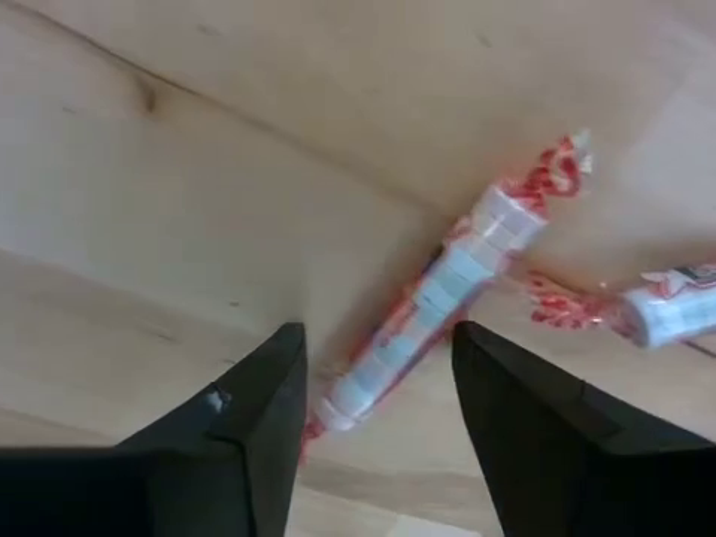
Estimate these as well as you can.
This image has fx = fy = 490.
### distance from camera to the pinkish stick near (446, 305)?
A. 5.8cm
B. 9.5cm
B.

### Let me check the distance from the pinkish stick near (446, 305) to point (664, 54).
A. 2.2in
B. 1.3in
A.

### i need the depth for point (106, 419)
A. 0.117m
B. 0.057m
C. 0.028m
A.

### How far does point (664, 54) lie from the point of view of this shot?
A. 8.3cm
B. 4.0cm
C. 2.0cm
A.

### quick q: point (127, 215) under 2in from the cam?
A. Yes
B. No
B.

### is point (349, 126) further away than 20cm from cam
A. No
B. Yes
A.

